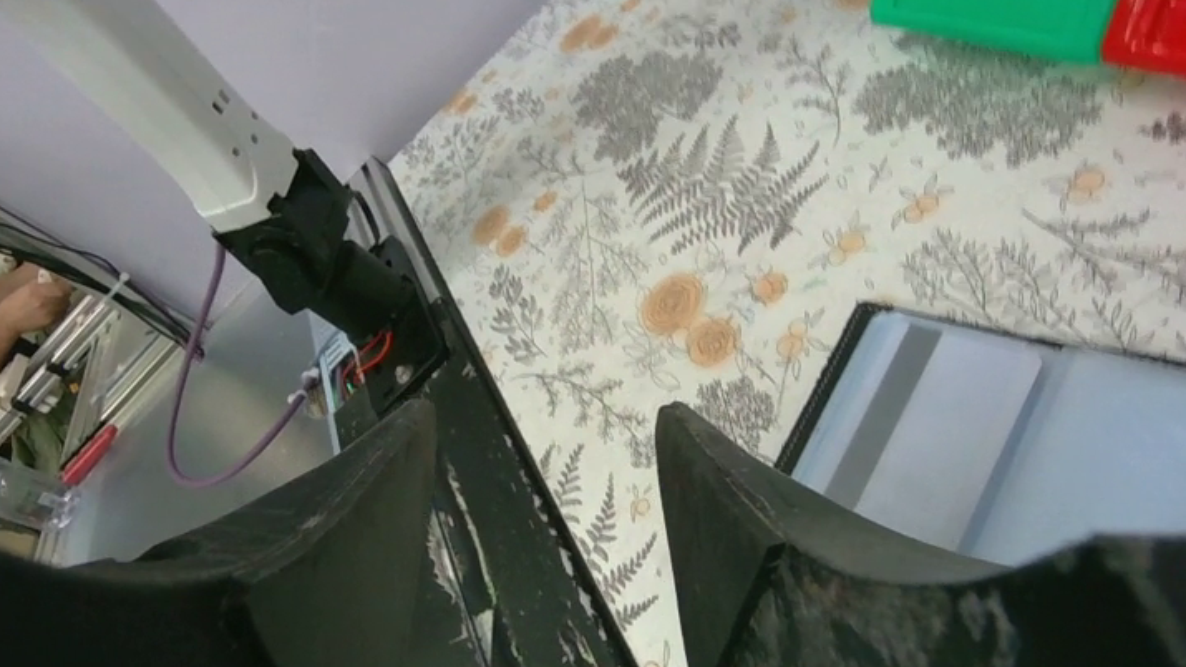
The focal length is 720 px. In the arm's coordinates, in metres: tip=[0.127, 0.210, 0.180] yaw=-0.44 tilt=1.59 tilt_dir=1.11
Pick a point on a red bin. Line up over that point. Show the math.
Red bin: pixel (1180, 14)
Going straight down, the gripper lands at: (856, 637)
Gap right in the image ≈ 0.185 m
Gap up in the image ≈ 0.170 m
Image right, in the arm's axes = (cos(yaw), sin(yaw)) = (cos(-0.44), sin(-0.44)) = (0.905, -0.426)
Image up, in the arm's axes = (-sin(yaw), cos(yaw)) = (0.426, 0.905)
Move = gap right × image right + gap up × image up = 0.185 × (0.905, -0.426) + 0.170 × (0.426, 0.905) = (0.240, 0.075) m
Goal = tip + move = (0.127, 0.210) + (0.240, 0.075) = (0.367, 0.285) m
Distance to move = √(0.240² + 0.075²) = 0.251 m
Lined up already (within 0.02 m)? 0.251 ≥ 0.02, so no
